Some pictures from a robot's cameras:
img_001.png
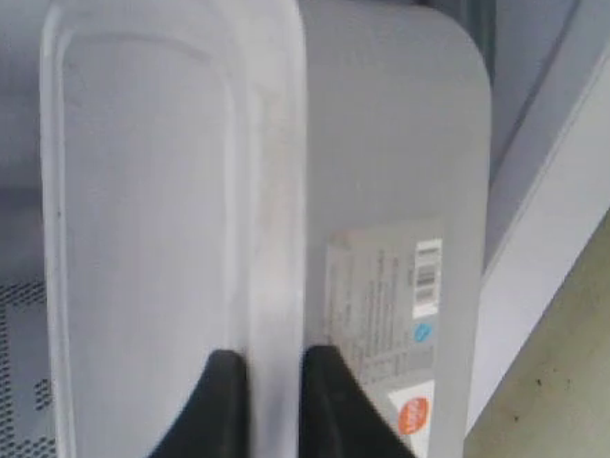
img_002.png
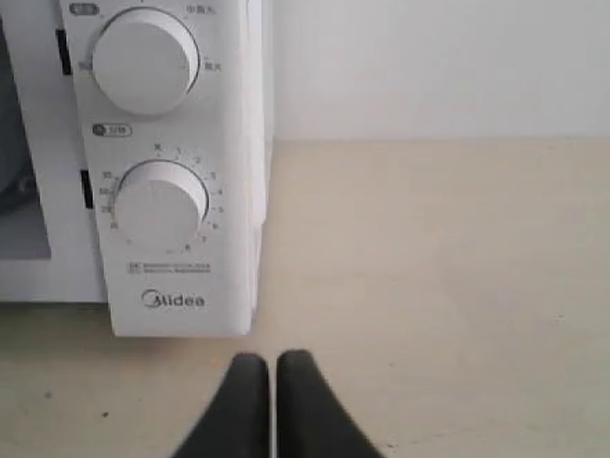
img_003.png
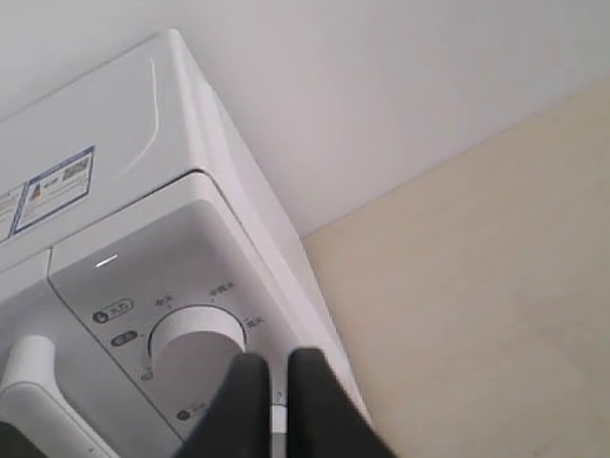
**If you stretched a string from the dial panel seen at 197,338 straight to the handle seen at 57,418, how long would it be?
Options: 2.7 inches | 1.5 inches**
2.7 inches

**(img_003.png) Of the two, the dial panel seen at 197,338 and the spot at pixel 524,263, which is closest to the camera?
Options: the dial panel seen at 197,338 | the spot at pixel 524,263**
the dial panel seen at 197,338

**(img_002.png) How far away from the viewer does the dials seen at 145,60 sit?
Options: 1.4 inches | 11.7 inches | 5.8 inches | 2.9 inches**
11.7 inches

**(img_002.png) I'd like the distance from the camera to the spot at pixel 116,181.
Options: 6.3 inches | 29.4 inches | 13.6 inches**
13.6 inches

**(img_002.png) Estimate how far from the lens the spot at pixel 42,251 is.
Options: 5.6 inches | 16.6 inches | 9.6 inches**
16.6 inches

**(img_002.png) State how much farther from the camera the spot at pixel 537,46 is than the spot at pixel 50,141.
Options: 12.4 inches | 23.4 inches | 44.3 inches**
12.4 inches

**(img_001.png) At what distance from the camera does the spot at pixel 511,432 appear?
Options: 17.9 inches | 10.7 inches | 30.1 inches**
10.7 inches

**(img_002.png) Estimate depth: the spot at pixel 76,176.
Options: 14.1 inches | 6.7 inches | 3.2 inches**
14.1 inches

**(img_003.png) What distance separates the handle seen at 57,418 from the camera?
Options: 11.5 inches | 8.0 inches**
11.5 inches

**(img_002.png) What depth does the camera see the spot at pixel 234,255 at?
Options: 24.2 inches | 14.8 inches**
14.8 inches

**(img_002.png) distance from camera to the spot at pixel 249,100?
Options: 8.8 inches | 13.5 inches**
13.5 inches

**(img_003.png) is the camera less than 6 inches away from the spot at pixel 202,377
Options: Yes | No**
No

